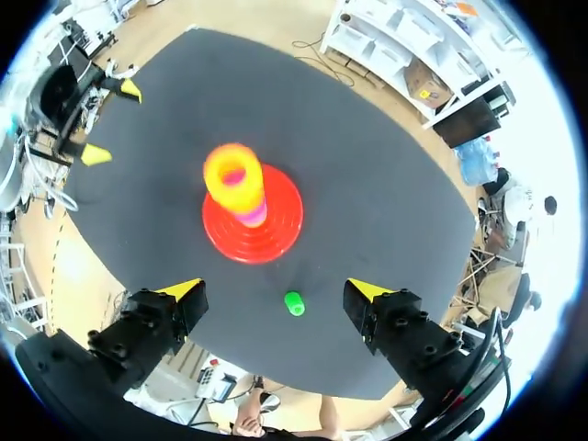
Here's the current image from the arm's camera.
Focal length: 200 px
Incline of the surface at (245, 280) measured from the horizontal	0°
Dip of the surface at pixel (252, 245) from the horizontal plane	2°
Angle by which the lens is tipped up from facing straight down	10°
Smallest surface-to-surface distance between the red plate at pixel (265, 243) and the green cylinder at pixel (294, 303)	0.069 meters
